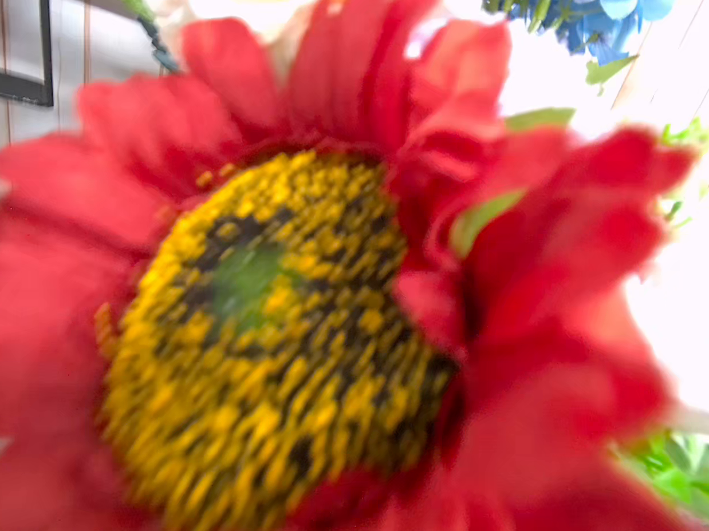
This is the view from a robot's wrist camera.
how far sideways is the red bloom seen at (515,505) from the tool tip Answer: right: 0.014 m
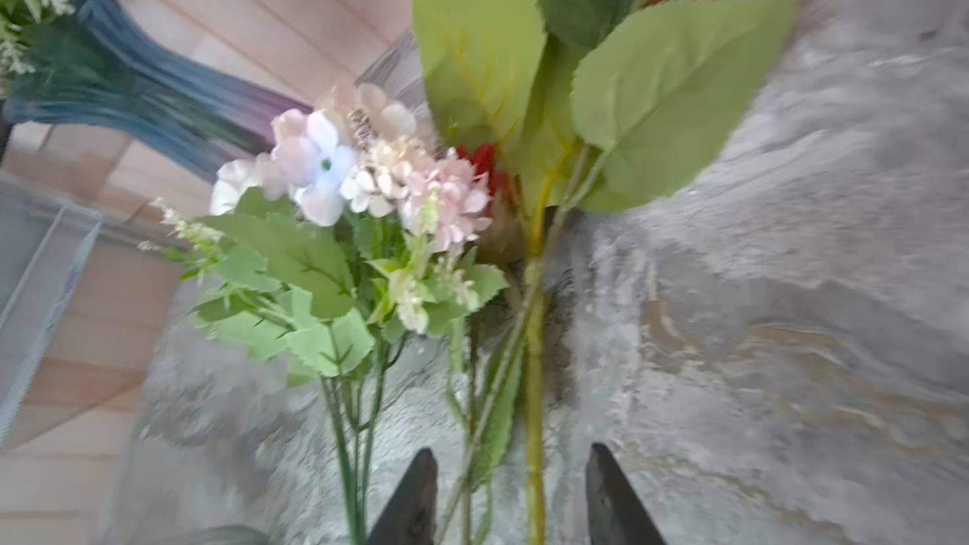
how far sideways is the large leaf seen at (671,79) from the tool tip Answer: right: 0.058 m
